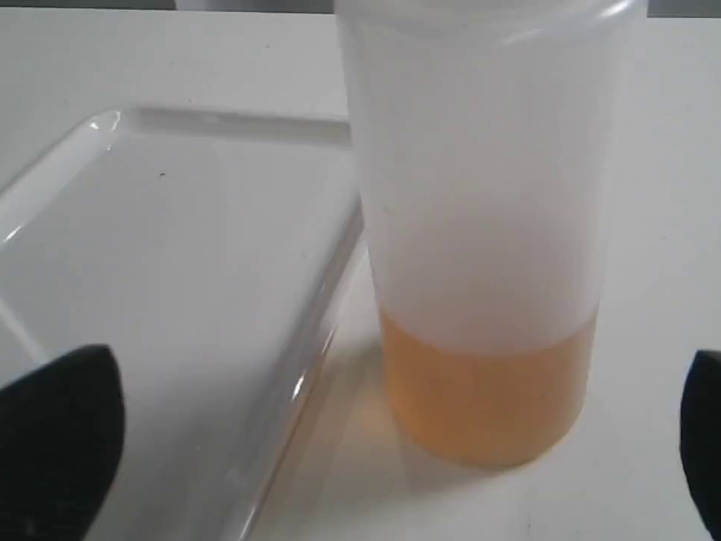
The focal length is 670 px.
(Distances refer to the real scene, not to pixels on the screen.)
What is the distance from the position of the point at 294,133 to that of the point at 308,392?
185 mm

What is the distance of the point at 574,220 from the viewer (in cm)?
17.0

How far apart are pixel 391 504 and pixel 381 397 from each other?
4.5cm

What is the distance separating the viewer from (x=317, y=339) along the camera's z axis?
27.6 centimetres

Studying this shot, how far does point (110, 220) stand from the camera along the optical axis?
1.118 feet

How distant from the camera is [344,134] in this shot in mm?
385

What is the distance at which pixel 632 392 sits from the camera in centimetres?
24.5

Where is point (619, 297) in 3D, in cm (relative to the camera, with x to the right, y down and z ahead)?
(11.0, 1.1, 28.1)

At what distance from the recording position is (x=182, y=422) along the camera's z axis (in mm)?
251

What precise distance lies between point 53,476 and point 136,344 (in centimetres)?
19.6

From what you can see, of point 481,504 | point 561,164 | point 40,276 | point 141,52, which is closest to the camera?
point 561,164

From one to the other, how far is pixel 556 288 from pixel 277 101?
0.287 metres

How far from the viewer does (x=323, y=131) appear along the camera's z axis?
39.1 centimetres

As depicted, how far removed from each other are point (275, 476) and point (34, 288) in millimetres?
145

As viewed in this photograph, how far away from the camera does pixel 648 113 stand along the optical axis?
392 mm

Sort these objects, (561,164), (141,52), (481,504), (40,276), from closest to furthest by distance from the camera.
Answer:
(561,164) → (481,504) → (40,276) → (141,52)

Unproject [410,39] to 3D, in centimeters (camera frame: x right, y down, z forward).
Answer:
(1.1, -4.9, 14.2)

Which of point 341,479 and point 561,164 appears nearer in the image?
point 561,164

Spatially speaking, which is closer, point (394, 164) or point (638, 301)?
point (394, 164)

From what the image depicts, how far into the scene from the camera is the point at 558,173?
0.155 metres

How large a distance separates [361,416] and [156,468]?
0.073m

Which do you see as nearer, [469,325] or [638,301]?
[469,325]

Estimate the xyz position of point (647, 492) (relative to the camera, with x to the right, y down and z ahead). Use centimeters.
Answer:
(9.3, 7.2, 21.6)
